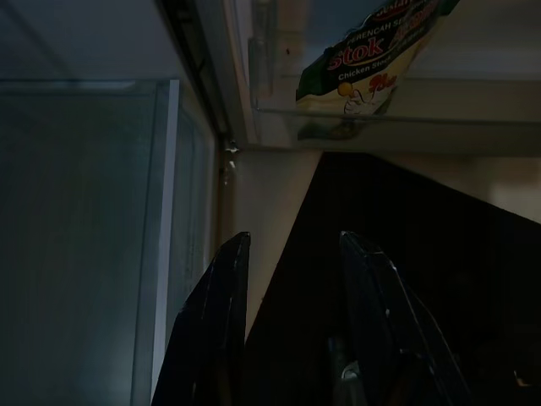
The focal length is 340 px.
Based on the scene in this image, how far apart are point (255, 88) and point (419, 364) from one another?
1.032ft

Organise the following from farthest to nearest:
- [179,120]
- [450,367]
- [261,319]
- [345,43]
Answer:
[261,319] → [179,120] → [345,43] → [450,367]

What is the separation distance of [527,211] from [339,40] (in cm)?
67.0

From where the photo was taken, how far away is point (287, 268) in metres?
0.647

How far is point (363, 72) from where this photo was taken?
9.92 inches

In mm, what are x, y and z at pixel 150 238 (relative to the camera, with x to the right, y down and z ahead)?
(-138, 42, 382)

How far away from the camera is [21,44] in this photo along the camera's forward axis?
0.325m

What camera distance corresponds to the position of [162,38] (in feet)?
1.051

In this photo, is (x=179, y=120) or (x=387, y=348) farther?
(x=179, y=120)

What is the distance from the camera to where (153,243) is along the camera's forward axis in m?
0.380

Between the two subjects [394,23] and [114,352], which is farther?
[114,352]

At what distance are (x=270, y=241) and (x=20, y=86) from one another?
1.480ft

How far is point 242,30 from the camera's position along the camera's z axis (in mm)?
267

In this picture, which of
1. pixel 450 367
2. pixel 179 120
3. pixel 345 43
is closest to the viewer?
pixel 450 367

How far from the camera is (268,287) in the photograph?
642 mm

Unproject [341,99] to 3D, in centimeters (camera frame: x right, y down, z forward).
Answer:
(5.6, -8.3, 27.2)

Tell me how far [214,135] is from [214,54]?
267 millimetres

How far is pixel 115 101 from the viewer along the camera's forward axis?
1.342ft

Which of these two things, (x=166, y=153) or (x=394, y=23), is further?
(x=166, y=153)

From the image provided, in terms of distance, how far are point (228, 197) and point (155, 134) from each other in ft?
0.946

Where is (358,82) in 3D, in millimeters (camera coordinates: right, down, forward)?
(68, -92, 260)

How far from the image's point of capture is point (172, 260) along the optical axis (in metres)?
0.374

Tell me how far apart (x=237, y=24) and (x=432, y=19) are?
149mm
